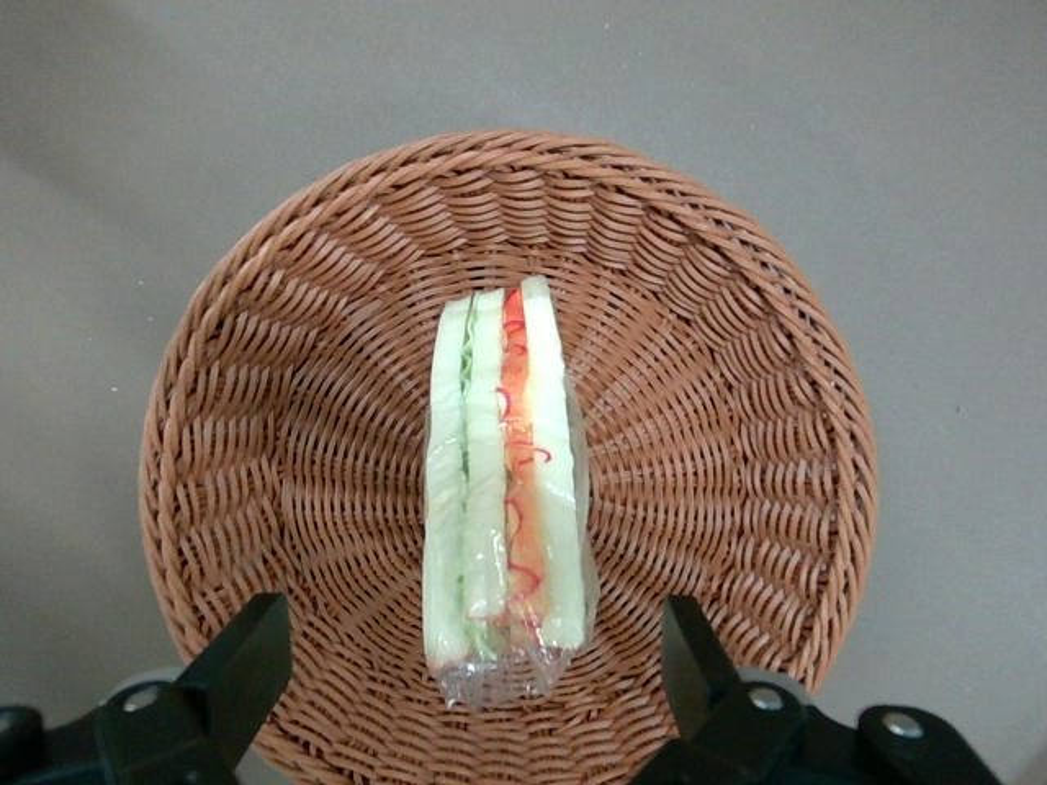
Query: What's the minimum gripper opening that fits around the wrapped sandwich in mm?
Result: 54
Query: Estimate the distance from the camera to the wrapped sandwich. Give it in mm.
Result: 183
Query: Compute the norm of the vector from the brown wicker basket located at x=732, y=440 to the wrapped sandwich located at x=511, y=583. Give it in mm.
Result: 152
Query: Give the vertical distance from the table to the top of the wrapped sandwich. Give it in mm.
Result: 134
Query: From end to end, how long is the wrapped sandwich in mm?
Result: 151
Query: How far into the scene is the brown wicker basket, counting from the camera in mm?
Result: 293
